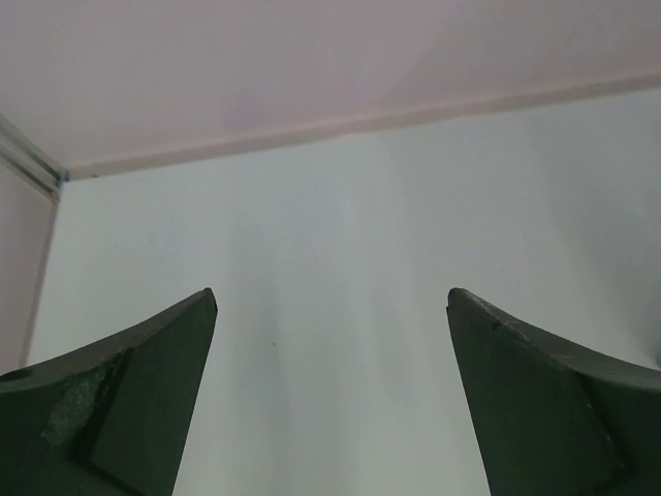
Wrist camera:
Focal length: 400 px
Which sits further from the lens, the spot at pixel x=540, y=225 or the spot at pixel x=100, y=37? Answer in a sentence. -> Between the spot at pixel x=100, y=37 and the spot at pixel x=540, y=225, the one lying at greater depth is the spot at pixel x=540, y=225.
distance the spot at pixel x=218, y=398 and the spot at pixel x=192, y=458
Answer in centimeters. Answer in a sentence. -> Between the spot at pixel x=218, y=398 and the spot at pixel x=192, y=458, the distance is 5.4 cm.
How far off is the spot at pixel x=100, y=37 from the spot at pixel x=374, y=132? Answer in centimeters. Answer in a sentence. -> As the crow flies, the spot at pixel x=374, y=132 to the spot at pixel x=100, y=37 is 29.8 cm.
